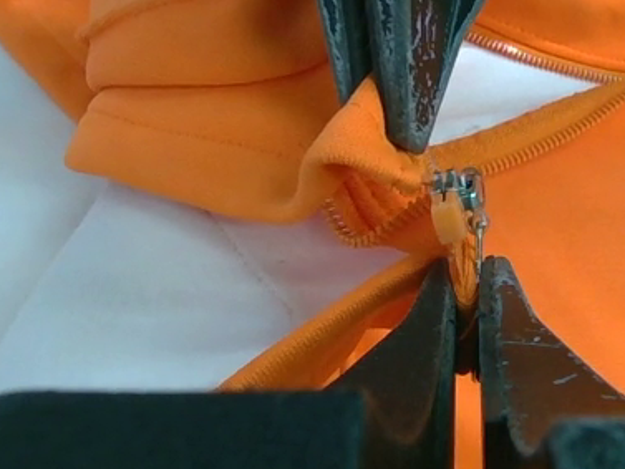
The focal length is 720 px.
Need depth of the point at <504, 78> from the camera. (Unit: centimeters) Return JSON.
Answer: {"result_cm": 30.1}
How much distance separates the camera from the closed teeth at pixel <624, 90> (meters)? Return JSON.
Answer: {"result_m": 0.271}
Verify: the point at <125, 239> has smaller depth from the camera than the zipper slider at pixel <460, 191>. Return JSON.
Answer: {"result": false}
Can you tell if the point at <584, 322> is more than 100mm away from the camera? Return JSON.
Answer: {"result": true}
